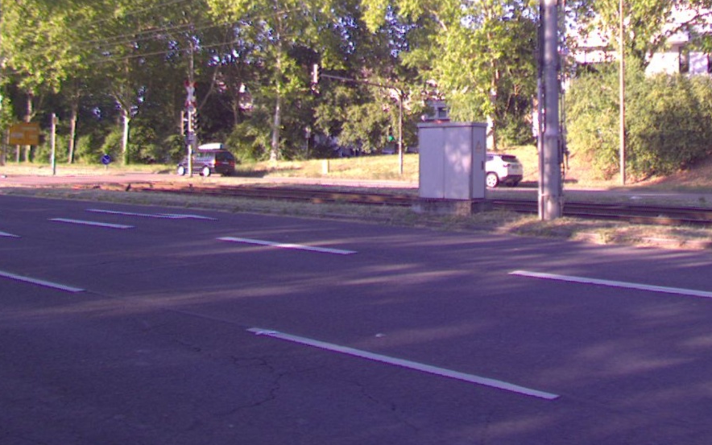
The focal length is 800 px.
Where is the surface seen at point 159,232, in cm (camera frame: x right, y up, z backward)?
(-373, -13, -1659)

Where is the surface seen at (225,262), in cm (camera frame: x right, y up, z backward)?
(-175, -51, -1178)

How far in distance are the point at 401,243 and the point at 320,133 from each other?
48016 millimetres

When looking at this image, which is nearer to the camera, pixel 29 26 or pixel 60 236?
pixel 60 236

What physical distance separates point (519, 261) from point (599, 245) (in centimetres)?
202

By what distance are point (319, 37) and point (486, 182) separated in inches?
1876

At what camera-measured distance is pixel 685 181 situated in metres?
37.0

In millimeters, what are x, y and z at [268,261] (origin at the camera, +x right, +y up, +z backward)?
(-1166, -499, -11694)

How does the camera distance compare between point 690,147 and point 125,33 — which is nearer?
point 690,147

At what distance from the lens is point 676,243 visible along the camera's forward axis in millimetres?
11799

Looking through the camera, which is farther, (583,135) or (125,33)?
(125,33)

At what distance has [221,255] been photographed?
492 inches

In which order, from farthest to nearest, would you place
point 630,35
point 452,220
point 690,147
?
point 630,35, point 690,147, point 452,220

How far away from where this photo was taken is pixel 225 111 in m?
82.3

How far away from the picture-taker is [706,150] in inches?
1462

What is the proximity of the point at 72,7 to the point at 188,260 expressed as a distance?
49.7m

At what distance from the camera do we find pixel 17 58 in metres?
54.5

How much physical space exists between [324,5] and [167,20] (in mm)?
13053

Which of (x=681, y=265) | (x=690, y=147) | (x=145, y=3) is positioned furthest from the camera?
(x=145, y=3)

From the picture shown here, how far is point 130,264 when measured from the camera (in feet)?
38.6

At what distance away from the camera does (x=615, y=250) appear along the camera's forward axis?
12.2 meters

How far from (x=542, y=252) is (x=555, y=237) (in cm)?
108

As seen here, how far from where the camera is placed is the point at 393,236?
15101 mm
